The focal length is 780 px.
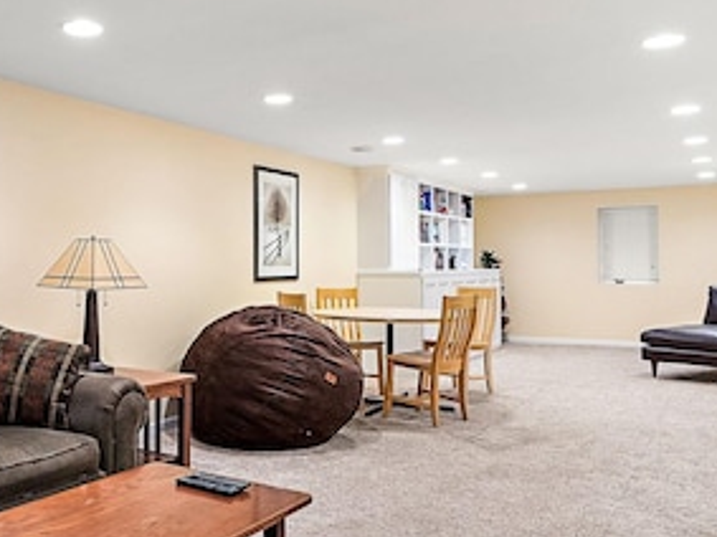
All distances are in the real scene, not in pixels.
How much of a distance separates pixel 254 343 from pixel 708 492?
2.54 m

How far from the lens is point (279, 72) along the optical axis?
4.18 meters

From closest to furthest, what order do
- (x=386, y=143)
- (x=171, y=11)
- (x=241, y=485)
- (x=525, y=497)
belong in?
(x=241, y=485)
(x=171, y=11)
(x=525, y=497)
(x=386, y=143)

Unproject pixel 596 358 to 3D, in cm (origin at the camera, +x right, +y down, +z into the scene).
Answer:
(277, 110, 1022)

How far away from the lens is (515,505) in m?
3.92

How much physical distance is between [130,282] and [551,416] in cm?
336

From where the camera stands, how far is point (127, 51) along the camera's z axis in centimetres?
363

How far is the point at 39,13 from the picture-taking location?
3034 millimetres

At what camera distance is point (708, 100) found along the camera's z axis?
541 cm

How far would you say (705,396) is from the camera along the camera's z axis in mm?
7491

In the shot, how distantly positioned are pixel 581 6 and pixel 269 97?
1983mm

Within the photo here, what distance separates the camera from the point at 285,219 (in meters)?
6.87

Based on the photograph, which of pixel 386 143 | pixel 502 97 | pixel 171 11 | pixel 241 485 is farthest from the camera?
pixel 386 143

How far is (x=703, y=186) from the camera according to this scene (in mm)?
11187

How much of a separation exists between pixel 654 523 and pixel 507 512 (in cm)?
61

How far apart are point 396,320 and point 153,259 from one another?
1.82m

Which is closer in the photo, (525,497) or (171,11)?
(171,11)

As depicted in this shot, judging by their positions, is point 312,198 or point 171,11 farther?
point 312,198

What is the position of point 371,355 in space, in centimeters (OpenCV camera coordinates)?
(7, 89, 813)

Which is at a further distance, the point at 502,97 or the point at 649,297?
the point at 649,297

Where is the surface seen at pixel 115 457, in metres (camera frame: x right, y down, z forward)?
(-1.05, 0.82, 3.22)

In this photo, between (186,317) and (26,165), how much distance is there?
181 centimetres

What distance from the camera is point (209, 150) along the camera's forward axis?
581 centimetres
